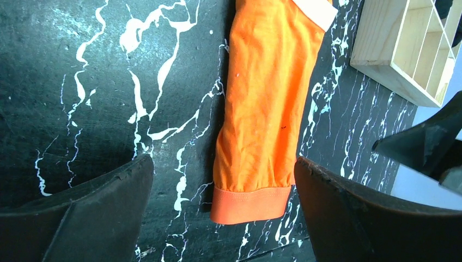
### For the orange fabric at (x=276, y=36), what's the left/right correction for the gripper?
right by 42 millimeters

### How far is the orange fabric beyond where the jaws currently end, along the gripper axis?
96 millimeters

